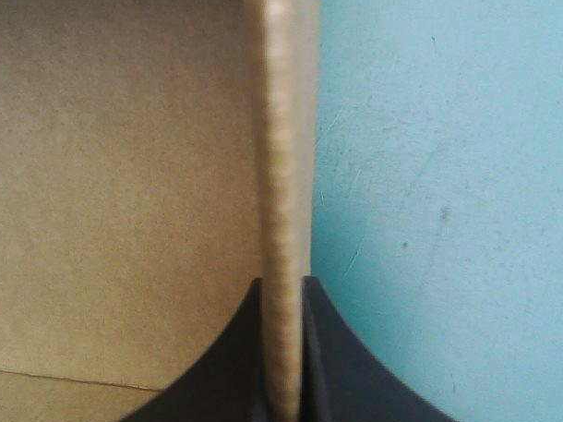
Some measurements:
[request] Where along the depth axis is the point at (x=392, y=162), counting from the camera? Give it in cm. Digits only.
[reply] 36.4
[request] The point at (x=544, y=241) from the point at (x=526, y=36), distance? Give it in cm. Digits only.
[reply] 16.2
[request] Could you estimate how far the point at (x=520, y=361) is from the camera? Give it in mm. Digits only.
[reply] 325
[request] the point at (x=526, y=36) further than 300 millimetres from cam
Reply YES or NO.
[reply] YES
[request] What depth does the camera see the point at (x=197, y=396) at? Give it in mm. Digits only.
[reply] 69
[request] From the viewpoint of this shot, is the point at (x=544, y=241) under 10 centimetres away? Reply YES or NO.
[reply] NO
